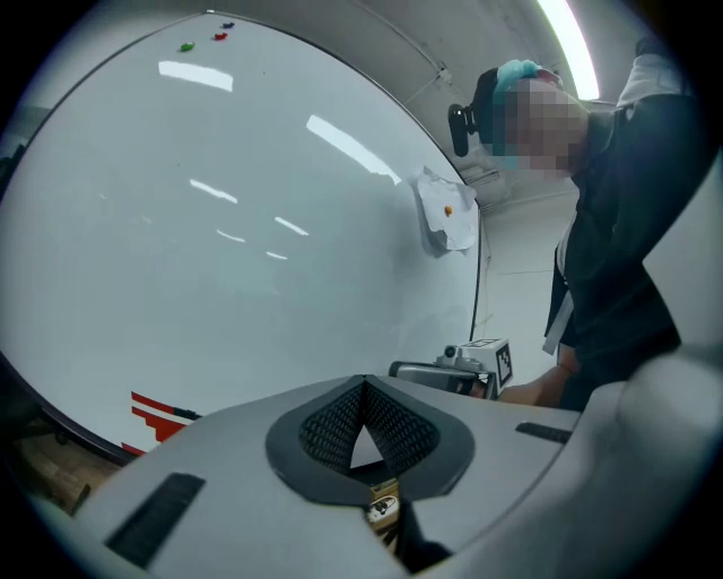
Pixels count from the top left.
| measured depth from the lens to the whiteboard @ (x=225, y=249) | 157 millimeters |
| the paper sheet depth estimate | 411 millimeters |
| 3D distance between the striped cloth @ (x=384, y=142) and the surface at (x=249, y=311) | Can't see any striped cloth |
